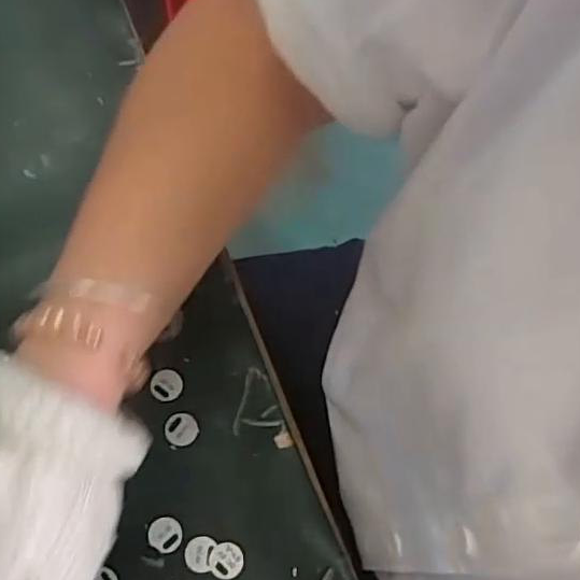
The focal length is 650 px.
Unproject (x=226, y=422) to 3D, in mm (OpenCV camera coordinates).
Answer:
(-34, 71, 336)

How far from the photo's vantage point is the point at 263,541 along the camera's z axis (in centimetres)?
31.6

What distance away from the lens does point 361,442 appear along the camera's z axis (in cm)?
33.2

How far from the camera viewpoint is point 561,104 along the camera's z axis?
195mm

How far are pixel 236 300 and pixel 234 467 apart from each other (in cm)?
9.2

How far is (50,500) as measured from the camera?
21.2 cm

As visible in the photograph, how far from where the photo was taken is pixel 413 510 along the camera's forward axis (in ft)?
0.966

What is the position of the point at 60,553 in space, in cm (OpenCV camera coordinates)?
(-7.9, 9.1, 21.3)

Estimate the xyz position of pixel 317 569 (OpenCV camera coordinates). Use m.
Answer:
(0.013, 0.138, 0.312)

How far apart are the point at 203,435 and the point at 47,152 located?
0.195 m

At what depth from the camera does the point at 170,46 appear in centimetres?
30.7

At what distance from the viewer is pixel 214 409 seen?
0.340 m

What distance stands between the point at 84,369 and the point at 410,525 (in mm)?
169

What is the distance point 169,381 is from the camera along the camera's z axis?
0.344 m

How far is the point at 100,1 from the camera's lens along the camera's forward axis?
42.0 centimetres
